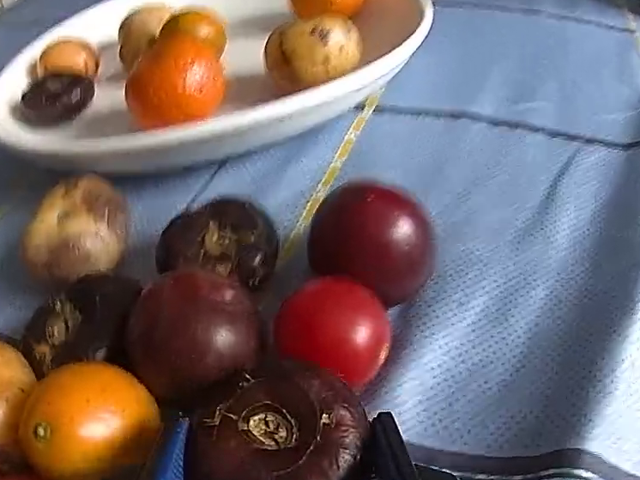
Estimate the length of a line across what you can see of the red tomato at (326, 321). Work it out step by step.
Real span: about 3.0 cm
Opposite edges: (284, 301), (388, 351)
Span in the image = sqrt((388 - 284)^2 + (351 - 301)^2) = 115 px
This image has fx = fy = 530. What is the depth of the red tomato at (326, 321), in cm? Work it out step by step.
Depth = focal length * real span / span in the image = 530 * 3.0 / 115 = 13.8 cm
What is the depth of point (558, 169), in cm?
19.5
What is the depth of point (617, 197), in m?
0.178
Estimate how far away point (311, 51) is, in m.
0.207
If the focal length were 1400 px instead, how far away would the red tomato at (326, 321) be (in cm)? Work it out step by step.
Depth = focal length * real span / span in the image = 1400 * 3.0 / 115 = 36.5 cm
